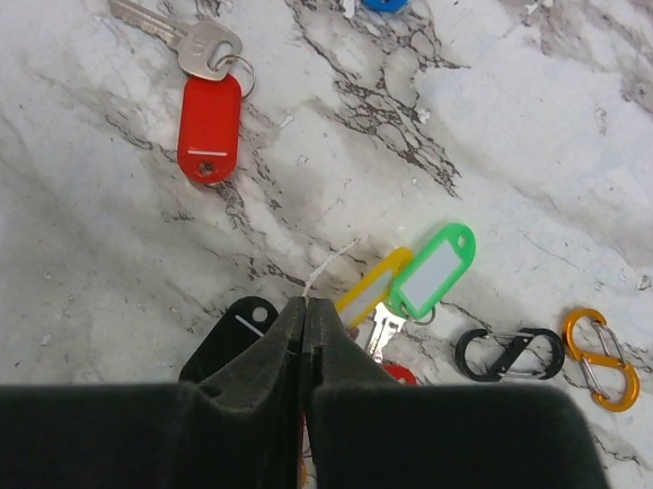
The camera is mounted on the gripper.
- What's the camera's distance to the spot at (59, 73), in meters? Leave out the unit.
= 0.169
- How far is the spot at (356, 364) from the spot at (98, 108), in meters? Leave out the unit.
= 0.146
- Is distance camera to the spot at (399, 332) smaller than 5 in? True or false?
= False.
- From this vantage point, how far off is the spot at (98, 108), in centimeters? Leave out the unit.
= 17.0
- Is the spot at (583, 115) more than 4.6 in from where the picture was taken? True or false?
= True.
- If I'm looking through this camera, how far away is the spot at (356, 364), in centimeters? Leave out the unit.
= 8.7
